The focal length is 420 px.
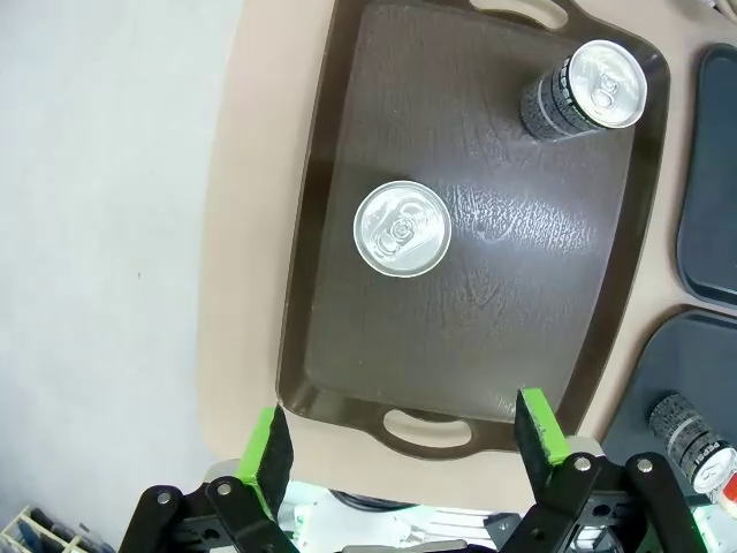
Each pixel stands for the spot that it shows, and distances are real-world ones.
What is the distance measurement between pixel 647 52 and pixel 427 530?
731mm

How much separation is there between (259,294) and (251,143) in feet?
0.436

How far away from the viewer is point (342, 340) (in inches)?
14.50

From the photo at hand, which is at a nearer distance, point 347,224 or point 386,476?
point 347,224

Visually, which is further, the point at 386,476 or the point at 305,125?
the point at 386,476

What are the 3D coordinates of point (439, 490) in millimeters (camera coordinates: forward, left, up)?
(414, -78, -227)

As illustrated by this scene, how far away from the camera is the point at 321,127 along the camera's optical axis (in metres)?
0.310

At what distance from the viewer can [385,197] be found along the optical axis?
8.50 inches

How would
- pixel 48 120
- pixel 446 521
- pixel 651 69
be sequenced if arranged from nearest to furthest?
pixel 651 69, pixel 446 521, pixel 48 120

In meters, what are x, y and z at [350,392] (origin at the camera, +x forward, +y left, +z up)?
(0.382, 0.017, -0.103)

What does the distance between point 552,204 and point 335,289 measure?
7.78 inches

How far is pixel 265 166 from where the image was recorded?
0.335 meters

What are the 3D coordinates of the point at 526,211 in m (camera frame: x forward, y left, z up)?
(0.325, -0.131, 0.059)

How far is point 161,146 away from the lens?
26.45 inches

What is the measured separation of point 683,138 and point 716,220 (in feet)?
0.297

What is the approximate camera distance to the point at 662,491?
76 millimetres

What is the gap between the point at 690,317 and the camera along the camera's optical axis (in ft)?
1.105

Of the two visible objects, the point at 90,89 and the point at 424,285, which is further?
the point at 90,89

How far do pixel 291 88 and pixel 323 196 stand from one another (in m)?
0.095

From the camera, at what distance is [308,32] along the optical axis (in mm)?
301

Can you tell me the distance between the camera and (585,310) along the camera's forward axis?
1.123ft

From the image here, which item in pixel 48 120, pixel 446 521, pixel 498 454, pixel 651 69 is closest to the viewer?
pixel 651 69

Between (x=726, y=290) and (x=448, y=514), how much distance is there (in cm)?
52.9
